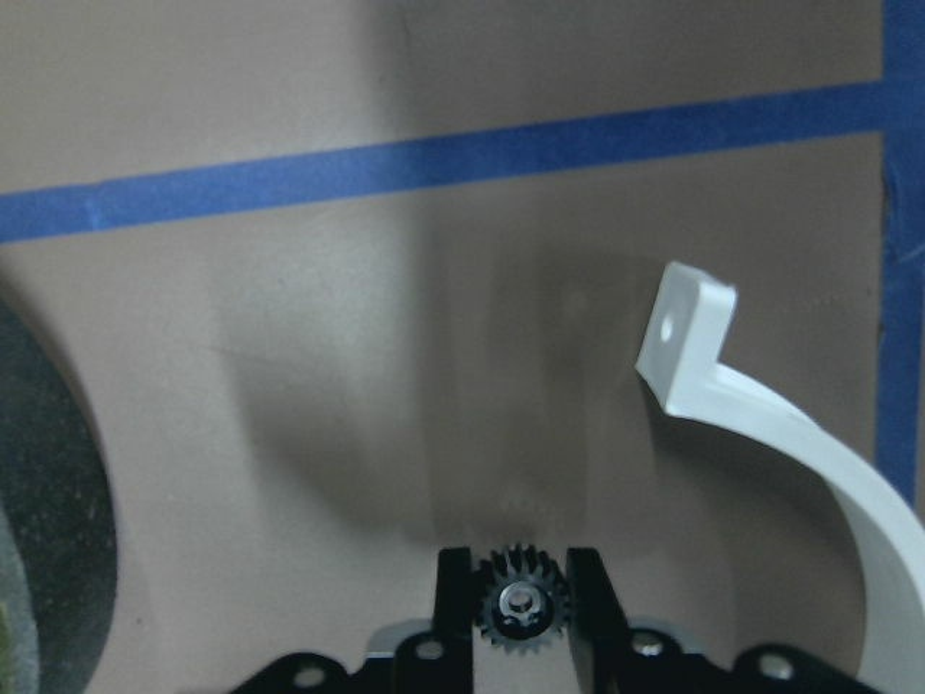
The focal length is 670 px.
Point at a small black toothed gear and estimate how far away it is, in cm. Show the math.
Position in the image: (525, 607)
Opposite edges: (523, 547), (523, 651)
Span in the image = 651 - 547 = 104 px
Real span: about 2.1 cm
Depth = focal length * real span / span in the image = 670 * 2.1 / 104 = 13.5 cm
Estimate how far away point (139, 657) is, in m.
0.17
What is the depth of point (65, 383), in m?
0.15
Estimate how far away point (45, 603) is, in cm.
13.1
